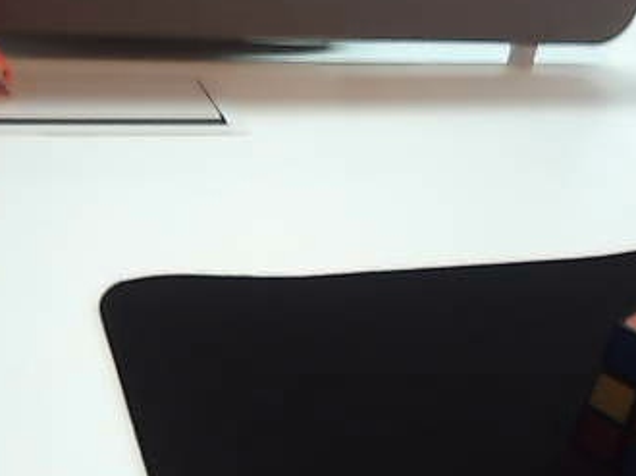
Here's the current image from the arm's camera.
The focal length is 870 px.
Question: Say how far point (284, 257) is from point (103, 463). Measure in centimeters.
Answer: 18.4

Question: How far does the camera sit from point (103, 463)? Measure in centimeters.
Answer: 30.9

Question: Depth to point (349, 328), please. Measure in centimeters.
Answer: 41.0

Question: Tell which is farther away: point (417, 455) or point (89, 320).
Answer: point (89, 320)

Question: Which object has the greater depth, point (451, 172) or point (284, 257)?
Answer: point (451, 172)

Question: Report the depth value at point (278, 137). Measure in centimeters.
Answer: 61.7

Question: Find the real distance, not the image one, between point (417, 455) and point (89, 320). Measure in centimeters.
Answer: 15.9

